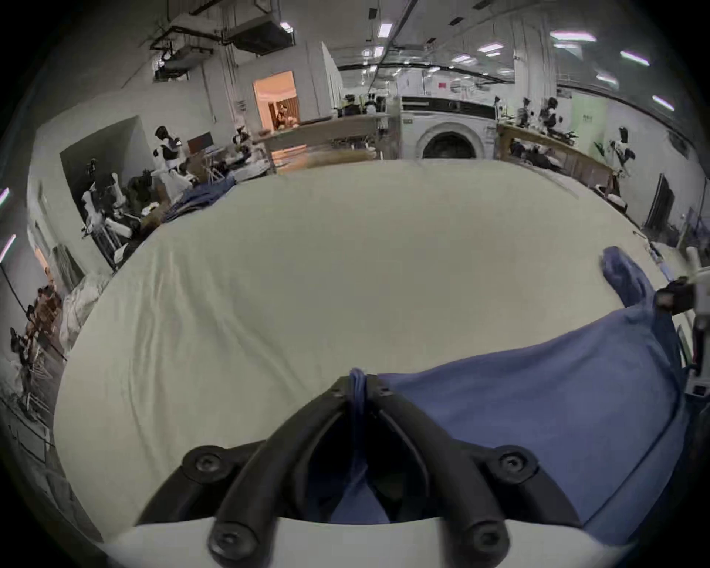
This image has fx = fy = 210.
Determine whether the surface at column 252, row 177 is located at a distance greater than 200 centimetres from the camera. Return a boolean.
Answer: true
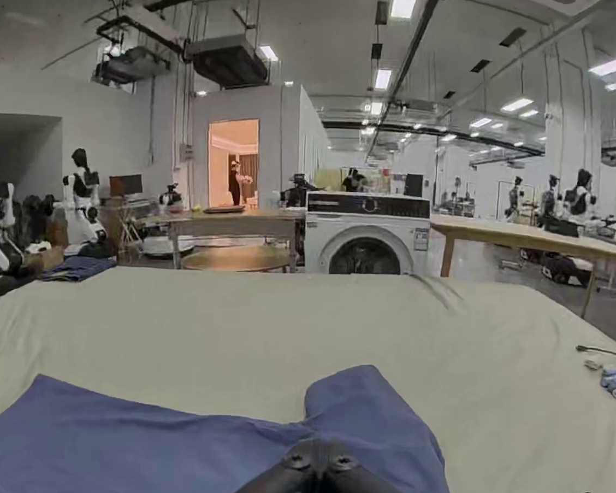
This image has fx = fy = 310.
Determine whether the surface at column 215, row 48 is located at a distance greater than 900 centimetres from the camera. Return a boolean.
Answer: false
